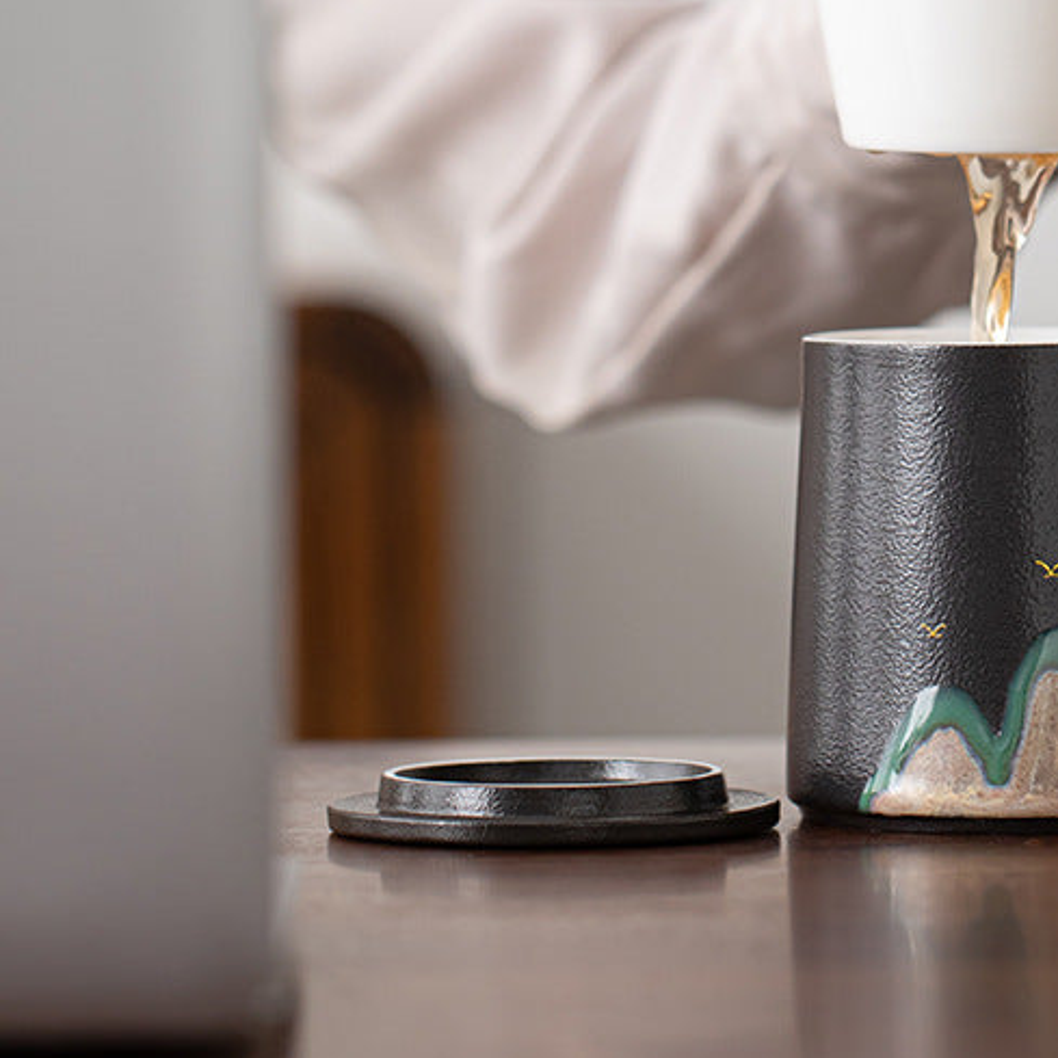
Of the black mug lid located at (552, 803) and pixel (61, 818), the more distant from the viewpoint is the black mug lid located at (552, 803).
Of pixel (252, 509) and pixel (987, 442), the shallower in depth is pixel (252, 509).
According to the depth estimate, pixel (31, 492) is 62 cm from the camera.
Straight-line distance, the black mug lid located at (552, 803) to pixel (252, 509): 19 cm.
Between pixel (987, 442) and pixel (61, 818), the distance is 23 cm.
